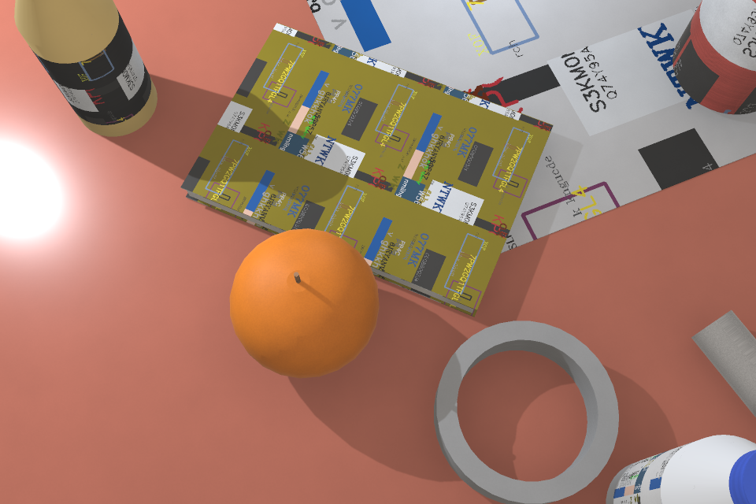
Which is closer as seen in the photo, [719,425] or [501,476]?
[501,476]

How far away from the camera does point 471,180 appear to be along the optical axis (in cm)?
48.2

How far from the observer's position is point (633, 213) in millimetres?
490

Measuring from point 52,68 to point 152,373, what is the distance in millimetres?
182

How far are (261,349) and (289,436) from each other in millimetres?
67

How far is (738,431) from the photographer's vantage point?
0.442 m

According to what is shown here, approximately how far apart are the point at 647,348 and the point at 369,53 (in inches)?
10.29

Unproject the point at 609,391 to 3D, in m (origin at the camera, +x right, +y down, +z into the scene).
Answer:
(0.125, 0.076, 0.426)

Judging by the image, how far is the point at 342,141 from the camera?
0.492m

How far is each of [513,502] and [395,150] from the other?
0.716ft

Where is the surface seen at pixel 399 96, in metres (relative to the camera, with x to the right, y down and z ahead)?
(0.014, -0.100, 0.503)

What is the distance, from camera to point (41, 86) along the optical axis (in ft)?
1.722

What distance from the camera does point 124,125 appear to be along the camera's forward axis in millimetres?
502

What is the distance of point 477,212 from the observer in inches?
18.66

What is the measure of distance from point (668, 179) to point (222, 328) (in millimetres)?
293

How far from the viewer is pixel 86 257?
481 mm

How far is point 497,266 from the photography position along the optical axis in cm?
47.8

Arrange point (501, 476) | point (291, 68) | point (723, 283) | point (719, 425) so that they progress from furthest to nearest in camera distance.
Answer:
1. point (291, 68)
2. point (723, 283)
3. point (719, 425)
4. point (501, 476)

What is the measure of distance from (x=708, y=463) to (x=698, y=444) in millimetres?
16

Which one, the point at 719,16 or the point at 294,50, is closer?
the point at 719,16

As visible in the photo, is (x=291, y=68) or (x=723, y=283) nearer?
(x=723, y=283)

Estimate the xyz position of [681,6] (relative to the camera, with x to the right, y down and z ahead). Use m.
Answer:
(0.211, -0.170, 0.545)

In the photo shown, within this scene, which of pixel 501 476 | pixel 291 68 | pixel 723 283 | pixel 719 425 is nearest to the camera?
pixel 501 476
